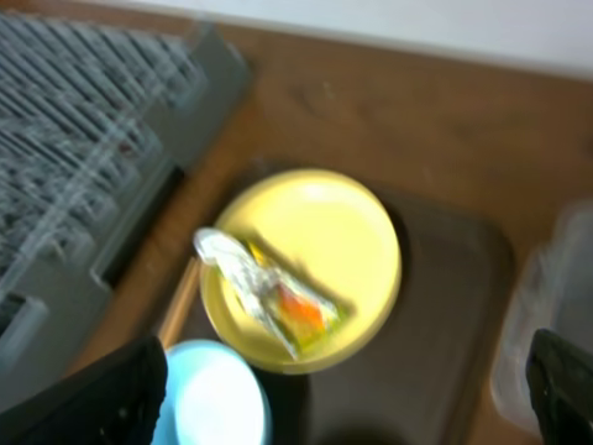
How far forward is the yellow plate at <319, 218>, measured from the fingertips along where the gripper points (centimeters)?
29
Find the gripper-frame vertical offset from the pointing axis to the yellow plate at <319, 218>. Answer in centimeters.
9 down
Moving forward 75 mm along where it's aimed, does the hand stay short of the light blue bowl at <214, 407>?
Yep
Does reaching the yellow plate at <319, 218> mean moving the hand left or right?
left
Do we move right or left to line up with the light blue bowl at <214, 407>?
left
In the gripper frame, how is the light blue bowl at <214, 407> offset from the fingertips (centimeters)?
11 to the left; 21 down; 17 forward
